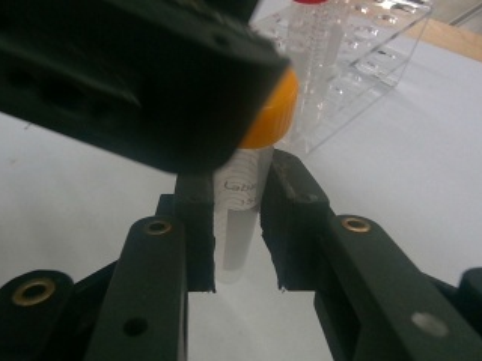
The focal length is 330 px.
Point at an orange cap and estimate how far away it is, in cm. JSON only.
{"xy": [270, 127], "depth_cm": 6.7}
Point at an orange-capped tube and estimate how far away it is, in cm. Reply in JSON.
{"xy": [241, 176], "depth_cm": 8.5}
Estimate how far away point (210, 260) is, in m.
0.08
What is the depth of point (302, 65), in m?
0.18
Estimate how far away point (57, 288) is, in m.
0.06
